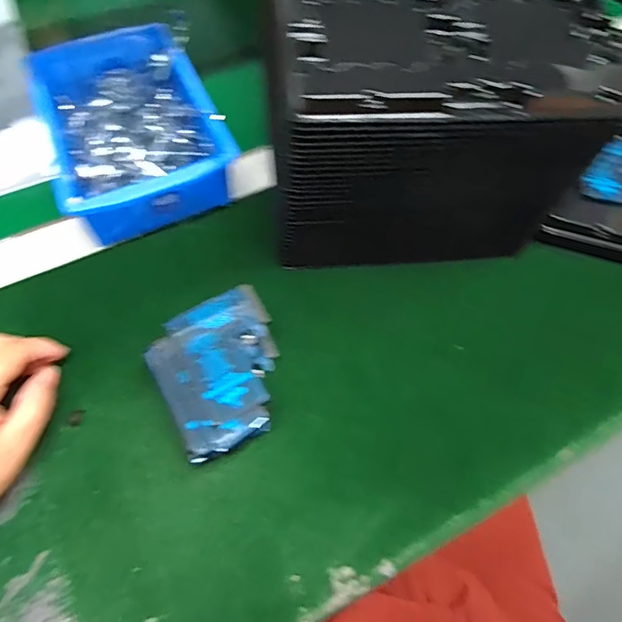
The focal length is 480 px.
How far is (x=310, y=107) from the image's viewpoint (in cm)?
25.0

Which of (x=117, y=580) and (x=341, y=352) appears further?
(x=341, y=352)

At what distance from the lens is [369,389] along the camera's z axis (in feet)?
1.153

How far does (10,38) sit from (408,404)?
562mm

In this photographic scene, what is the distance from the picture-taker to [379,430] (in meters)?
0.344

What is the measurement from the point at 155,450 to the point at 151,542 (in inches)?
2.04

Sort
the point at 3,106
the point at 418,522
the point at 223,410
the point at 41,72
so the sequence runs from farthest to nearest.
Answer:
1. the point at 3,106
2. the point at 41,72
3. the point at 418,522
4. the point at 223,410

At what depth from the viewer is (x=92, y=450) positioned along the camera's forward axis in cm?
32.0

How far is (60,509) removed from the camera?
30.7 cm

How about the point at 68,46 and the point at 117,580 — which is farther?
the point at 68,46

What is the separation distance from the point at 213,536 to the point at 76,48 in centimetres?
43.1

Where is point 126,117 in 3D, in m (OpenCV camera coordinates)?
(-0.163, -0.171, 0.394)

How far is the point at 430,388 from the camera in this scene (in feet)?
1.188

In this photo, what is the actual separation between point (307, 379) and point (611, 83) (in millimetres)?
257

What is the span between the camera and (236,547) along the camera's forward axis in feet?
1.018

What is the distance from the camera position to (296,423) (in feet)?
1.107

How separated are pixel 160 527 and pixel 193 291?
16.2cm

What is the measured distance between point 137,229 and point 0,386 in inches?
6.16

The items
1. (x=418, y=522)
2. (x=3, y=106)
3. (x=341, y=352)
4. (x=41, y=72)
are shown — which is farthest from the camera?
(x=3, y=106)

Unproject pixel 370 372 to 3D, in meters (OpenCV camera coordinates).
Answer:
(0.041, 0.041, 0.356)

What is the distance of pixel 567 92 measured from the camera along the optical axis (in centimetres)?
26.3

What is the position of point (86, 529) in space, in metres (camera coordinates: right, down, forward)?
(-0.138, 0.130, 0.304)

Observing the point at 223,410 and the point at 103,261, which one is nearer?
the point at 223,410
